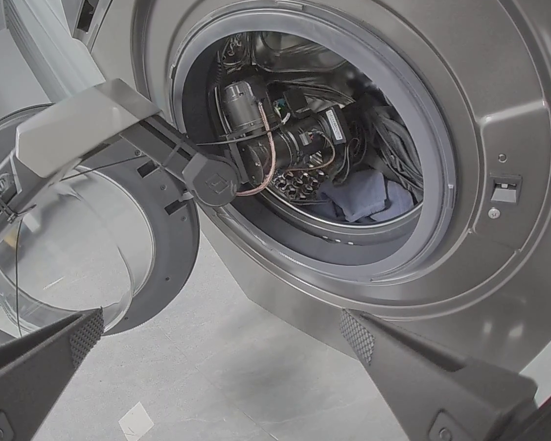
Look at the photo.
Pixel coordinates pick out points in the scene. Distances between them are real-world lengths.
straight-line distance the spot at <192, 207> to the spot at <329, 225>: 22 centimetres
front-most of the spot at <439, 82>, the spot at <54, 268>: the spot at <439, 82>
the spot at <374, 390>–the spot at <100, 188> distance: 62 centimetres
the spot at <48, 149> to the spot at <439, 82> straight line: 32 centimetres
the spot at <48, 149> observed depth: 18 centimetres
